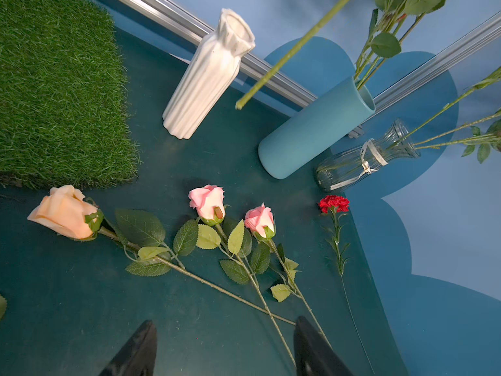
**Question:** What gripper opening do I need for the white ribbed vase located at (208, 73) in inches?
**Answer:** 2.2

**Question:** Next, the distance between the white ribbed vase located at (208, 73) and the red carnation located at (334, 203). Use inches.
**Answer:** 16.6

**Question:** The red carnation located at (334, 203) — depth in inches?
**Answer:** 21.0

